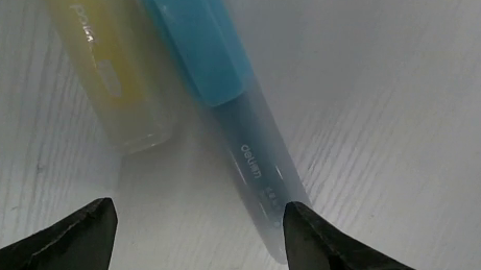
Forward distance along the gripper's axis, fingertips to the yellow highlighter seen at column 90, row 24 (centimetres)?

3.6 cm.

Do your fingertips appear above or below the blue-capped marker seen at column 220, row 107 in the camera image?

Below.

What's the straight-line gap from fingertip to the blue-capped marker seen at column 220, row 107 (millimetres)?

39 mm.

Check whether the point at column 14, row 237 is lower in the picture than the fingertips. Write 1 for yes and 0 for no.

1.

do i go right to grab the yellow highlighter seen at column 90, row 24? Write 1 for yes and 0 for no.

0

